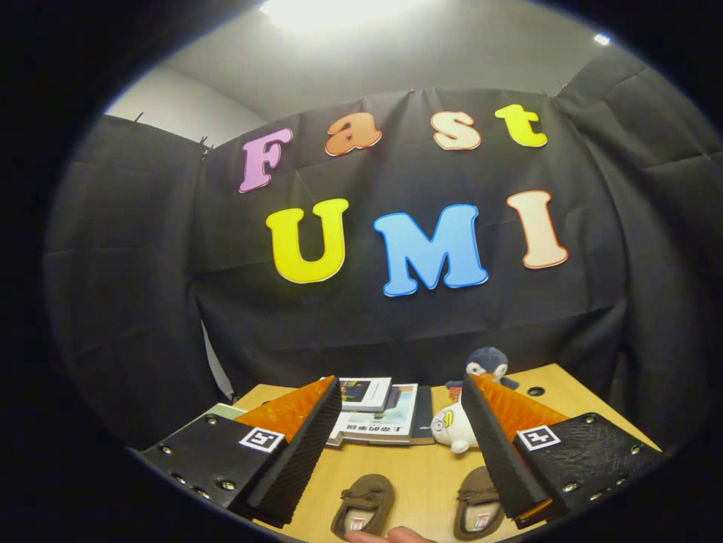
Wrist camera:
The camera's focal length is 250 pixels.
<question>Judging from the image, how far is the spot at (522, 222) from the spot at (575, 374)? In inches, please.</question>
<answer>Straight line: 26.3 in.</answer>
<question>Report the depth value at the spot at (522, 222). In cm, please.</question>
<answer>Close to 68.4 cm.</answer>
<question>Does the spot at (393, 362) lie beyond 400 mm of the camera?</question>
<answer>yes</answer>
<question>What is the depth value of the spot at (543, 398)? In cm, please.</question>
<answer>Roughly 45.0 cm from the viewpoint.</answer>
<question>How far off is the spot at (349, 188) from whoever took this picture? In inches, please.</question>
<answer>Close to 34.1 in.</answer>
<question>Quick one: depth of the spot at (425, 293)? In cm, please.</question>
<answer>Maybe 79.1 cm.</answer>
